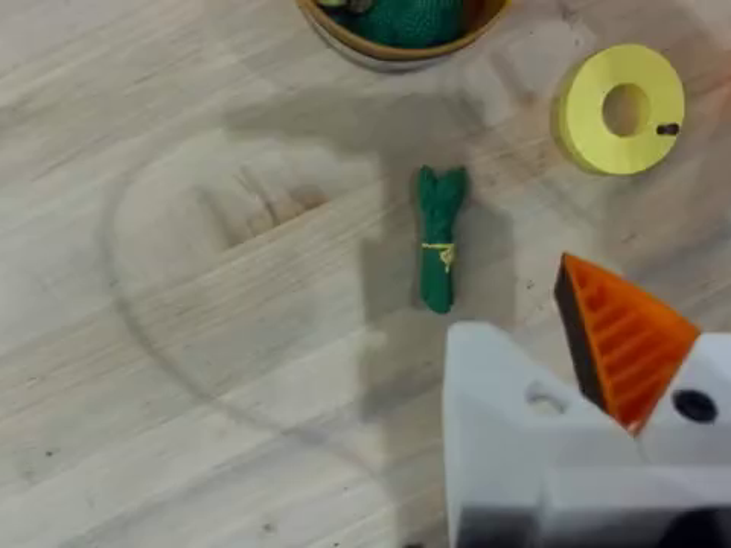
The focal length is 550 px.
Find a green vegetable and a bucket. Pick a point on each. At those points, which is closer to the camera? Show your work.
Green vegetable: at (439, 241), depth: about 38.7 cm
Bucket: at (395, 23), depth: about 34.5 cm
Depths: 34.5 < 38.7
Closer: bucket
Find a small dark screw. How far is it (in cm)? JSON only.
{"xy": [670, 130], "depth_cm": 40.9}
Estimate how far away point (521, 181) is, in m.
0.41
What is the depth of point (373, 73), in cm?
39.3
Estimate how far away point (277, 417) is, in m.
0.40
